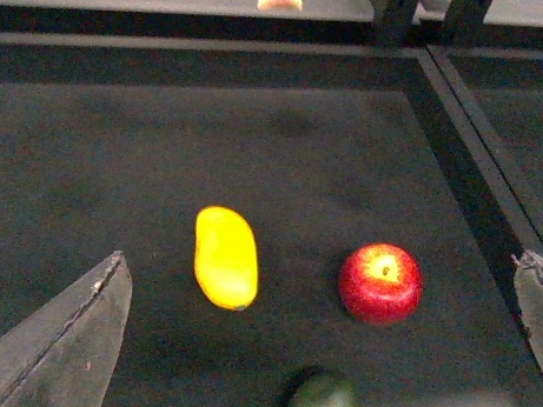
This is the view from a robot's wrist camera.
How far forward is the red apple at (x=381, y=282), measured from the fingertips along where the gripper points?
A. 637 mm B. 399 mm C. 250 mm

C

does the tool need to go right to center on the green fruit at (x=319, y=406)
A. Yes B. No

A

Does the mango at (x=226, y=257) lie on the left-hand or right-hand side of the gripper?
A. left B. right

A

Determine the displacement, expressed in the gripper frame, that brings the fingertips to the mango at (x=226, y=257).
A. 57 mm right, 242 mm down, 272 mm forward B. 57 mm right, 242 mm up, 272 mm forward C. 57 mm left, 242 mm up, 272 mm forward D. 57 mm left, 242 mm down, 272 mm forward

D

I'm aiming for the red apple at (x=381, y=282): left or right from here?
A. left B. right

B

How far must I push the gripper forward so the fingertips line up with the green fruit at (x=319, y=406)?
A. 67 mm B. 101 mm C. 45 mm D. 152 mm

D

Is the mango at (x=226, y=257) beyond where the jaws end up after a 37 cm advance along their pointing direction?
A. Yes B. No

B

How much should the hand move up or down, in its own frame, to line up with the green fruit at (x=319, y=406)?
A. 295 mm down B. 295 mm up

A

